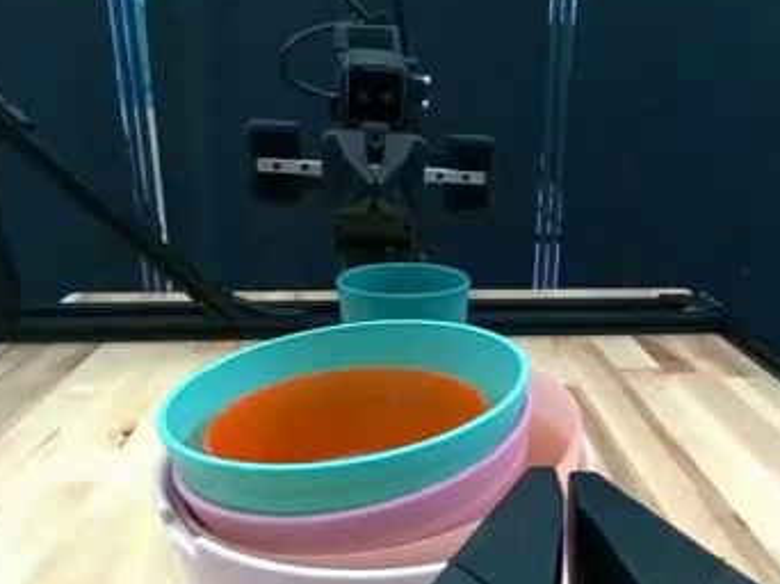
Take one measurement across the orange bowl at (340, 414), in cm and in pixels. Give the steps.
True size: about 12.2 cm
Edge pixels: (206, 433), (479, 394)
Size in pixels = sqrt((479 - 206)^2 + (433 - 394)^2) = 276 px
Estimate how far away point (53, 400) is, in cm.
58.6
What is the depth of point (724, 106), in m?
1.555
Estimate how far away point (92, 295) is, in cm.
87.2
